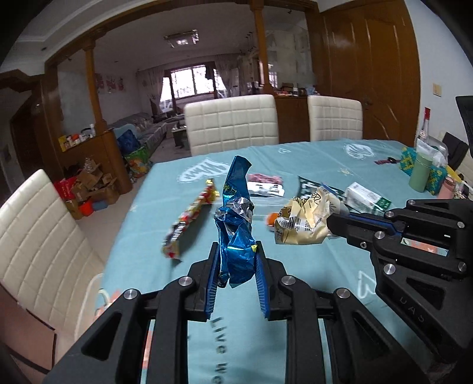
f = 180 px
the worktop at pixel (310, 263) vs the cream wrapper at pixel (304, 221), which is further away
Answer in a sentence. Answer: Between the cream wrapper at pixel (304, 221) and the worktop at pixel (310, 263), the one that lies farther from the camera is the worktop.
Distance of the crumpled blue foil wrapper at pixel (237, 225) from camera < 8 centimeters? Answer: No.
Please report the distance between the lens and the point at (235, 167). Answer in a sentence. Answer: In camera coordinates, the point at (235, 167) has a depth of 13.1 centimeters.
Distance of the point at (89, 129) from the lens? Answer in a sentence. Answer: The scene depth at the point at (89, 129) is 166.0 centimeters.
The point at (133, 93) is how far from the camera? Answer in a sentence. Answer: In camera coordinates, the point at (133, 93) has a depth of 402.2 centimeters.
How far is the point at (164, 193) from me, looking through this camera? Answer in a sentence. Answer: Along the camera's viewing axis, the point at (164, 193) is 46.6 centimeters out.
